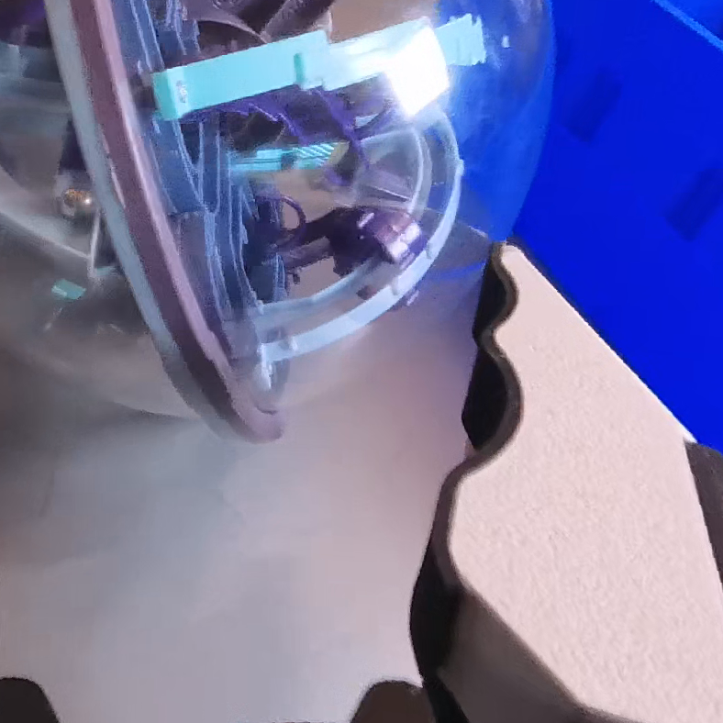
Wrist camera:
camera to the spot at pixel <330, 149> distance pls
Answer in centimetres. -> 11.6 centimetres
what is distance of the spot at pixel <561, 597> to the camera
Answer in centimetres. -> 7.5 centimetres
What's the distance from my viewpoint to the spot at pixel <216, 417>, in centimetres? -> 11.6 centimetres
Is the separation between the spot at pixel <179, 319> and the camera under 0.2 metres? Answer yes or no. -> Yes
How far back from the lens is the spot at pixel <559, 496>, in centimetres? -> 8.6 centimetres
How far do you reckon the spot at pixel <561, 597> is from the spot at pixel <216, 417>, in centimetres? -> 5.9 centimetres
